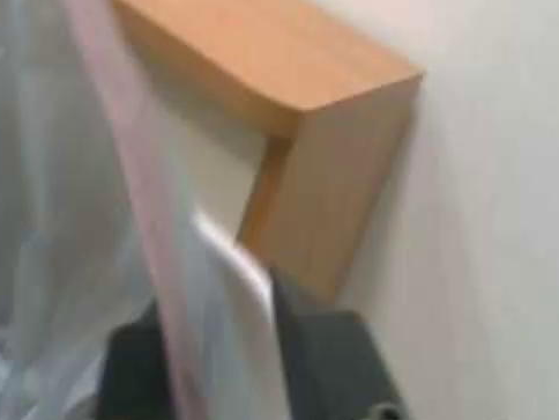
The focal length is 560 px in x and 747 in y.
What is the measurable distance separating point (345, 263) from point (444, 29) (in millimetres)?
196

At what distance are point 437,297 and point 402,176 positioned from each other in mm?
103

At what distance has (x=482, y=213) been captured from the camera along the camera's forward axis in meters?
0.59

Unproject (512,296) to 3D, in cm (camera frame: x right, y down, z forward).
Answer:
(22.5, 6.5, 59.2)

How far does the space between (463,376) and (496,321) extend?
5.7 cm

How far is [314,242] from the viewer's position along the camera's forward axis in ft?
1.44

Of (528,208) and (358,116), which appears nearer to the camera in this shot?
(358,116)

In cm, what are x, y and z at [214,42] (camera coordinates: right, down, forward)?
(-3.6, -6.7, 30.5)

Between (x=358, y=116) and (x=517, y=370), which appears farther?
(x=517, y=370)

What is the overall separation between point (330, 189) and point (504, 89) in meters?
0.24

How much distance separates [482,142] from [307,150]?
0.32 metres

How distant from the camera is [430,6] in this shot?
1.906ft

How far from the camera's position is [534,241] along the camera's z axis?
22.73 inches

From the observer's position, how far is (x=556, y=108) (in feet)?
1.82

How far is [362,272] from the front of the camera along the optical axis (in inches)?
25.57

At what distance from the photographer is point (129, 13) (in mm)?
295

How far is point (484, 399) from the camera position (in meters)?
0.62

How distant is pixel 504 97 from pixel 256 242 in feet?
1.15

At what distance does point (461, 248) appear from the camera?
604 millimetres

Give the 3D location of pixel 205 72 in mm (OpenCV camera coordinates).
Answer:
(-38, -51, 283)
